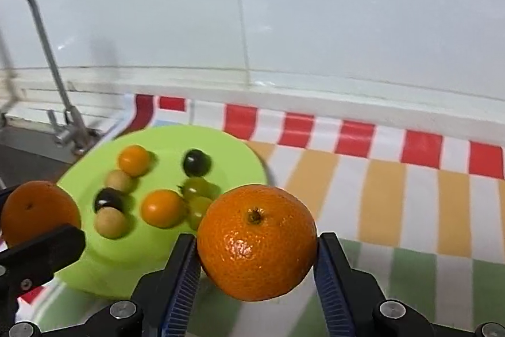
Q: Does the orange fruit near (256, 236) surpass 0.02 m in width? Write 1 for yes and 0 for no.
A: 1
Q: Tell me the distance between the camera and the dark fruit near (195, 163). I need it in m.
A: 0.334 m
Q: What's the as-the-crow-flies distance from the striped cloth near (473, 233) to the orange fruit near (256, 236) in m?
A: 0.247 m
